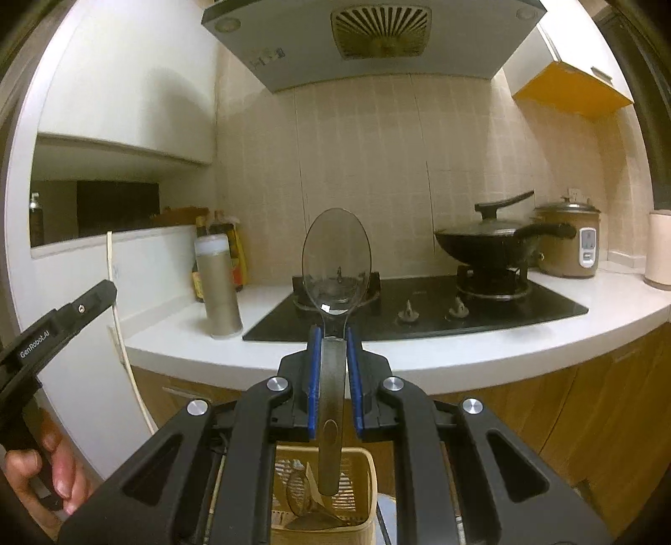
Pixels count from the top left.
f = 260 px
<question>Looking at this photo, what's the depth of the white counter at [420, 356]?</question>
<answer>Approximately 34.9 cm.</answer>
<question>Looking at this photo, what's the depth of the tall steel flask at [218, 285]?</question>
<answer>Approximately 46.2 cm.</answer>
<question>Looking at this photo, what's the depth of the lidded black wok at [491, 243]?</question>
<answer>Approximately 47.9 cm.</answer>
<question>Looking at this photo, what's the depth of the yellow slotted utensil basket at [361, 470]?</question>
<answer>Approximately 15.7 cm.</answer>
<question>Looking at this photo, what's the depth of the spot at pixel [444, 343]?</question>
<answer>Approximately 37.0 cm.</answer>
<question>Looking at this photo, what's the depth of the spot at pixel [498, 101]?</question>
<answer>Approximately 68.6 cm.</answer>
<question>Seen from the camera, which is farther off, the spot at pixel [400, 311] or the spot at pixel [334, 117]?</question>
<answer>The spot at pixel [334, 117].</answer>
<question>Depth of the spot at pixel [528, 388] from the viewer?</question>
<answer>Approximately 31.8 cm.</answer>
